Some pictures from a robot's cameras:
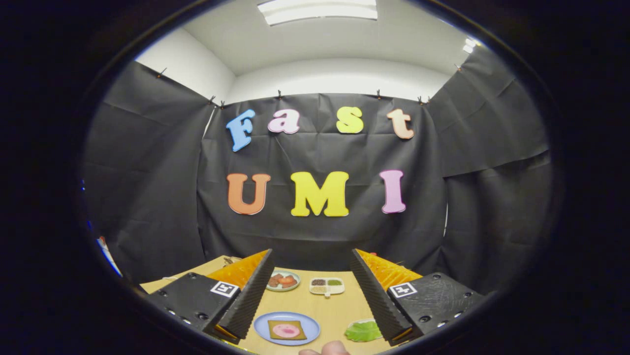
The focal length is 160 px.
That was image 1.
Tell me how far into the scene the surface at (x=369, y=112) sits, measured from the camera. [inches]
40.3 inches
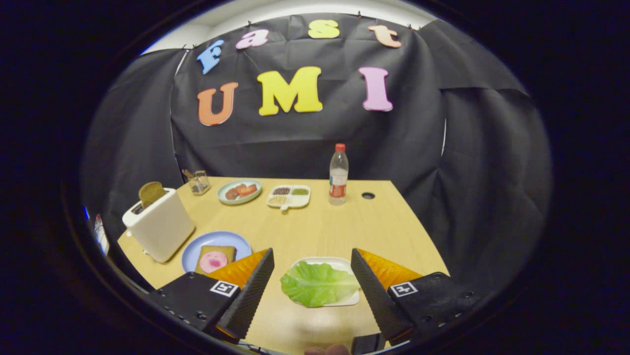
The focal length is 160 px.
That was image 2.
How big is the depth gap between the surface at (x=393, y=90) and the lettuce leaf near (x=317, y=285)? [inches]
16.2 inches
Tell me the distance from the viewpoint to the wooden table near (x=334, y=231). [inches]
16.6 inches
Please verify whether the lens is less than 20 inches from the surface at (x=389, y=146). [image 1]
Nope
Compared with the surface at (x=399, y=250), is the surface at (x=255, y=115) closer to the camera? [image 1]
Nope
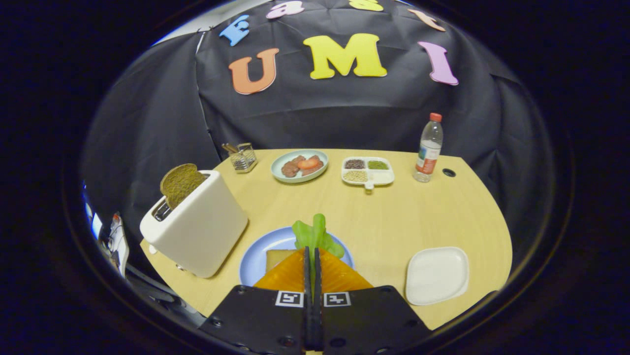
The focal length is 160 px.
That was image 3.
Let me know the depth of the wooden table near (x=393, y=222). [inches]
12.3 inches
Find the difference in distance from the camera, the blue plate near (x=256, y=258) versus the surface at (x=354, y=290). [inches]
7.1 inches
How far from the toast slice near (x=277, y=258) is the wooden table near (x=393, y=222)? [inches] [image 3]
10.1 inches
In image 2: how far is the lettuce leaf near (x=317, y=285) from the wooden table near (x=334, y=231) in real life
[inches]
8.2 inches
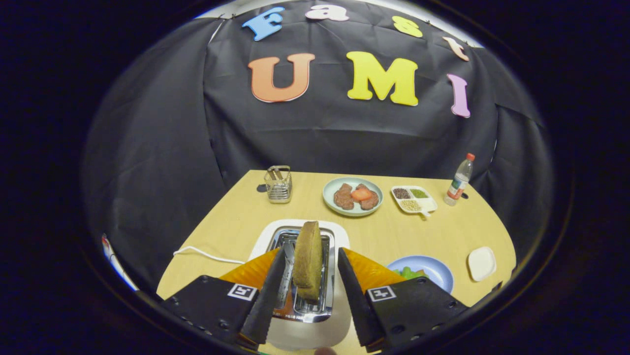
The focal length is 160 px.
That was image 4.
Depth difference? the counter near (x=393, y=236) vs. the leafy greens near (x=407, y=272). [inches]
5.2 inches
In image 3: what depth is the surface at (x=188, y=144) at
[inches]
27.4 inches
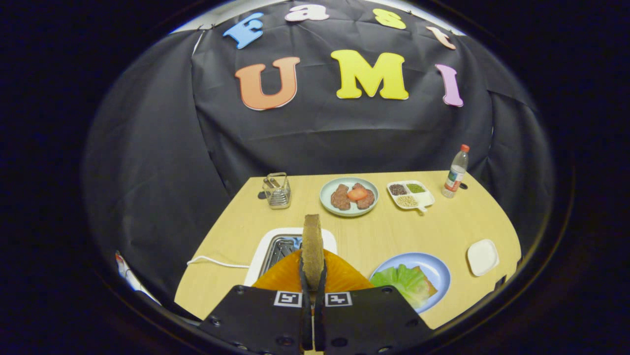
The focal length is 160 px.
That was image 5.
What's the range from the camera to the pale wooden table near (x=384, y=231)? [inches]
15.6 inches
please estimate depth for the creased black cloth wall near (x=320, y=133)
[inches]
27.7 inches
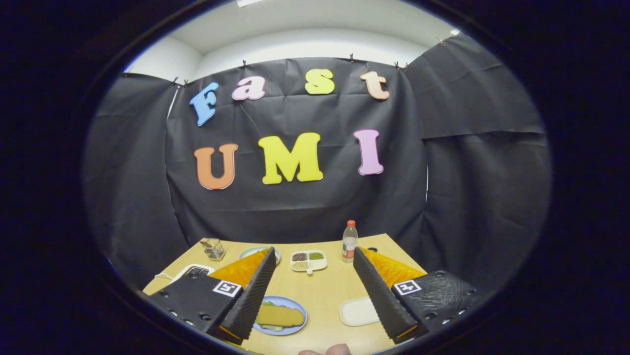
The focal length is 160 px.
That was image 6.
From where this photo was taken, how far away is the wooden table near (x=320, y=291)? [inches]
16.8 inches
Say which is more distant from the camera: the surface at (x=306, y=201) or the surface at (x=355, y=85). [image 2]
The surface at (x=355, y=85)
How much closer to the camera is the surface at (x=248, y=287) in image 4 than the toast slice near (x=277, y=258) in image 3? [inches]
7.0 inches
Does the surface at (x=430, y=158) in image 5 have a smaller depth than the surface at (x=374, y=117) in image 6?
Yep
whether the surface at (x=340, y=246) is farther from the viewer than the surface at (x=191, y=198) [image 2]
Nope
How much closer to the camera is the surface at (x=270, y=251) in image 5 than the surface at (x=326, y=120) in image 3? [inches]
19.4 inches
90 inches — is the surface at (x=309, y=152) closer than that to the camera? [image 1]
Yep
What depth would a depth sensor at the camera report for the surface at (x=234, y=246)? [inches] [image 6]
28.4 inches
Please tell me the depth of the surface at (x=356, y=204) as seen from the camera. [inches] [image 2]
21.5 inches
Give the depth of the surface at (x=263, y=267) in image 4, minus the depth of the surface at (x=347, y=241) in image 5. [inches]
-11.4 inches
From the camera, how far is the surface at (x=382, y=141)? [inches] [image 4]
27.1 inches
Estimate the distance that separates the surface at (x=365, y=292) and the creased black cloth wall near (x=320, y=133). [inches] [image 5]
28.3 inches
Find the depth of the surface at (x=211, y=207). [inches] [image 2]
20.2 inches
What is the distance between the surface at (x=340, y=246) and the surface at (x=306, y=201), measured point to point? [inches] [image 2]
9.3 inches
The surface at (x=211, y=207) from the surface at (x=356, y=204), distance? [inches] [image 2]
21.9 inches
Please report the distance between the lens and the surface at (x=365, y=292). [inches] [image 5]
2.4 inches
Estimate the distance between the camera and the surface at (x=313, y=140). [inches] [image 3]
30.5 inches
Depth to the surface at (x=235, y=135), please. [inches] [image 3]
32.8 inches
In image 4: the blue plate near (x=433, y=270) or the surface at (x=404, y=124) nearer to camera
The blue plate near (x=433, y=270)
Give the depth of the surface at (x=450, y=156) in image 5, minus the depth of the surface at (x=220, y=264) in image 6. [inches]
6.7 inches
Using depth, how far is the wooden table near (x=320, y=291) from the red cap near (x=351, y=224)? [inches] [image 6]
12.7 inches
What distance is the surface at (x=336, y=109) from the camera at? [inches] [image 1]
40.7 inches
